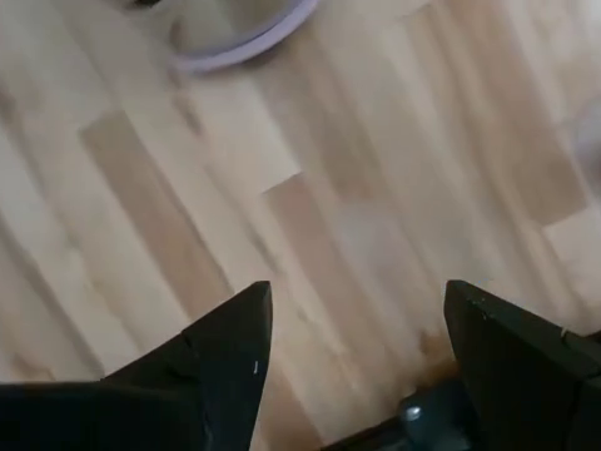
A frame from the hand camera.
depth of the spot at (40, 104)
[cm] 30.3
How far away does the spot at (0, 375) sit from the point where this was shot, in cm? 35.3
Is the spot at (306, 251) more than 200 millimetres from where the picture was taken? Yes
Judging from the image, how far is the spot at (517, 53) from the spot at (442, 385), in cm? 22.8
